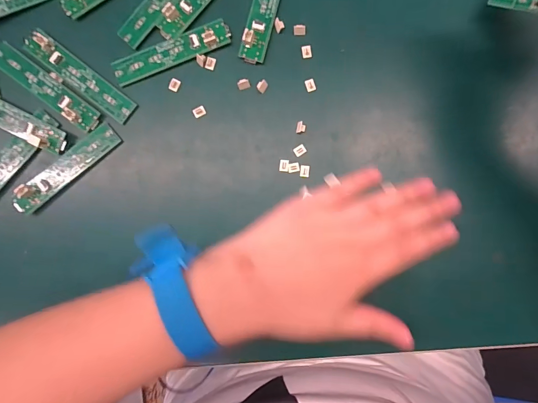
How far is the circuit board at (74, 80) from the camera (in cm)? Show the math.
Endpoints: (27, 36), (130, 117)
Actual span: about 8.9 cm
Span in pixels = sqrt((130 - 27)^2 + (117 - 36)^2) = 131 px
Focal length: about 330 px
Distance from the camera = focal length * actual span / span in pixels = 330 * 8.9 / 131 = 22.4 cm
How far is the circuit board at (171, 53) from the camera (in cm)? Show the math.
Endpoints: (115, 76), (229, 29)
Actual span: about 8.5 cm
Span in pixels = sqrt((229 - 115)^2 + (76 - 29)^2) = 123 px
Distance from the camera = focal length * actual span / span in pixels = 330 * 8.5 / 123 = 22.8 cm
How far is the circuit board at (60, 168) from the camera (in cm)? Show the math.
Endpoints: (14, 208), (113, 129)
Actual span: about 8.7 cm
Span in pixels = sqrt((113 - 14)^2 + (208 - 129)^2) = 127 px
Distance from the camera = focal length * actual span / span in pixels = 330 * 8.7 / 127 = 22.6 cm
